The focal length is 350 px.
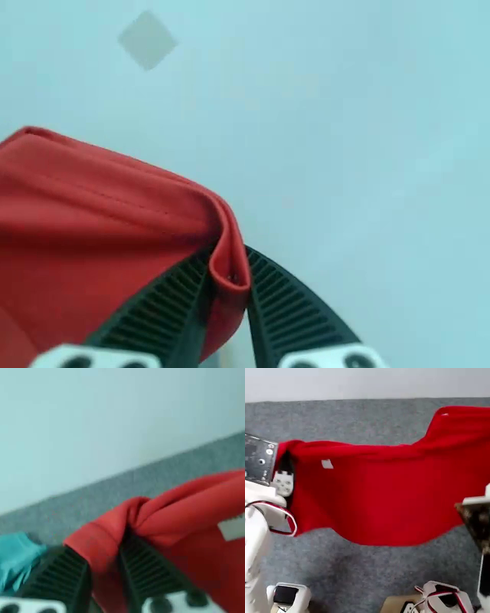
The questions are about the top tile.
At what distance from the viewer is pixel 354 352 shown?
7.1 cm
